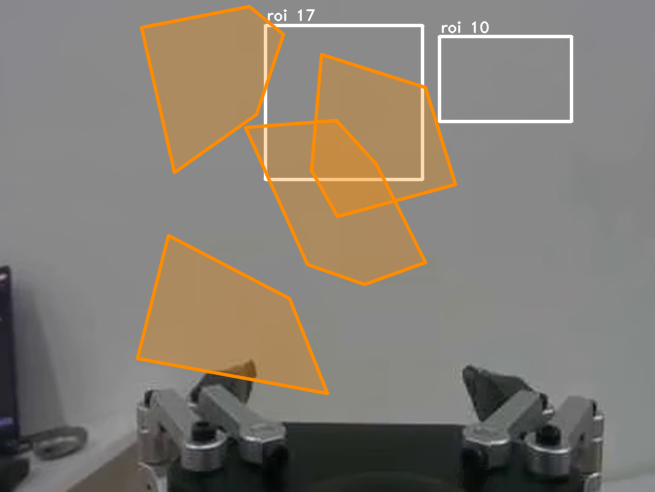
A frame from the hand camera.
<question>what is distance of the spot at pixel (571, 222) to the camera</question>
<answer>approximately 0.627 metres</answer>
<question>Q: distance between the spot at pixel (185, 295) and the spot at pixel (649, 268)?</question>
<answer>approximately 0.598 metres</answer>
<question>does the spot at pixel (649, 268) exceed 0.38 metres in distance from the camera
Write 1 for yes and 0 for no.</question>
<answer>1</answer>
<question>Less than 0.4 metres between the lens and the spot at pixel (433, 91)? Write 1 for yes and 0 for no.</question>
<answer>0</answer>
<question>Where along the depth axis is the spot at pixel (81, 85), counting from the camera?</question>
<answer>approximately 0.757 metres</answer>
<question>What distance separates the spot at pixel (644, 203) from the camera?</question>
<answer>approximately 0.608 metres</answer>
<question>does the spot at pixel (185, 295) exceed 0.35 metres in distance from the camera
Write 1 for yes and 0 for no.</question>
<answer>1</answer>
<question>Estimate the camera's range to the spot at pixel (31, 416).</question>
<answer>approximately 0.793 metres</answer>
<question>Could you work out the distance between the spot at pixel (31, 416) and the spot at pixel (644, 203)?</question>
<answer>approximately 0.898 metres</answer>
